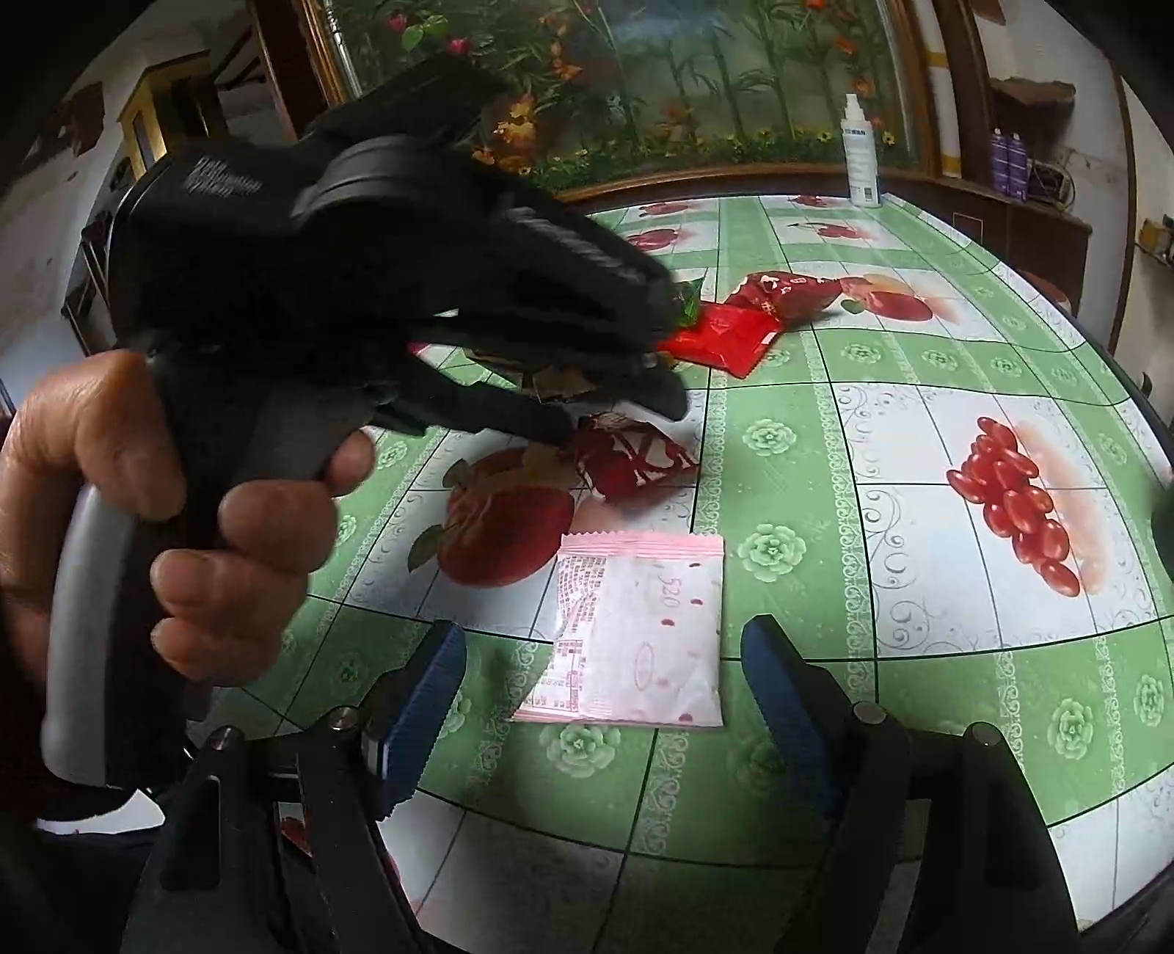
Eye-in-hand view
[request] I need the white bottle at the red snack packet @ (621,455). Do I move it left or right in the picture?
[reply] Left
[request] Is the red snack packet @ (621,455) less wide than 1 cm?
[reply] No
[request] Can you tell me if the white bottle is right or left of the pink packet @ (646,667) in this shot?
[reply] Right
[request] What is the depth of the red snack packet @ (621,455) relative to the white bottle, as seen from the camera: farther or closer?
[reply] Closer
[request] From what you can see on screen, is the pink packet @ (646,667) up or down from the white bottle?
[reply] Down
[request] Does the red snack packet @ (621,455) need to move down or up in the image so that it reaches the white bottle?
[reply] Up
